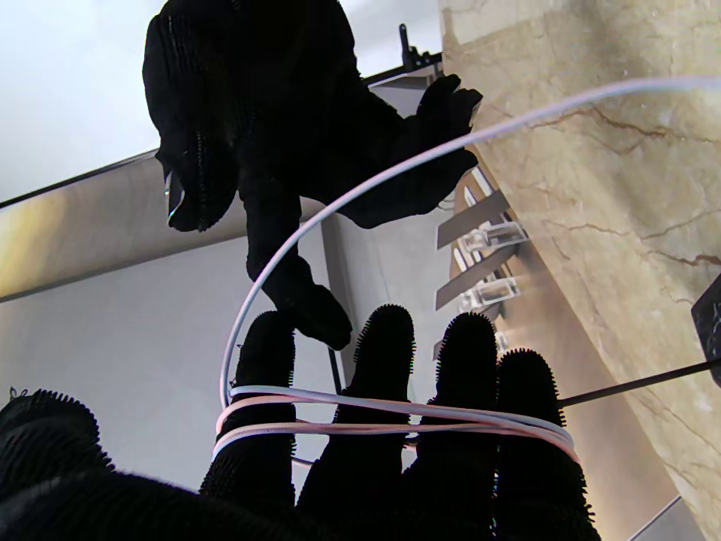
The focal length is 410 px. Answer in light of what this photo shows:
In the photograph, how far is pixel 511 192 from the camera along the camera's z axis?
2.015 ft

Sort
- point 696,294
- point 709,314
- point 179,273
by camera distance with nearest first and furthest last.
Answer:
point 709,314
point 696,294
point 179,273

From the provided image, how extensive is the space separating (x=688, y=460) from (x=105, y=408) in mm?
726

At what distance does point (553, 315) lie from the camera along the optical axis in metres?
0.56

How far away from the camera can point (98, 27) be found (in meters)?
1.33

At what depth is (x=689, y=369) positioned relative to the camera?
24.0cm

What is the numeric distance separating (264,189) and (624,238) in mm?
323

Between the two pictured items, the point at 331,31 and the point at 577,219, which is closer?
the point at 331,31

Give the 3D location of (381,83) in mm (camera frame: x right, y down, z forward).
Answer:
(44, -392, 882)

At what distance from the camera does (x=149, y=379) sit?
2.072 ft

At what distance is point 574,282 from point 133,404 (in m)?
0.64

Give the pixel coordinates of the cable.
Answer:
[392,429]

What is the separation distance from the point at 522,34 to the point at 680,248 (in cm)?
27.9

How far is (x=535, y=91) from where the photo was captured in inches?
17.77

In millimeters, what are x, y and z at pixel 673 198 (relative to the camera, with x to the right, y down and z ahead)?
(214, -49, 290)

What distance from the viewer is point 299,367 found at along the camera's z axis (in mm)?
601

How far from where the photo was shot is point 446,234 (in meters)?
0.69

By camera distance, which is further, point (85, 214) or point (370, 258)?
point (85, 214)
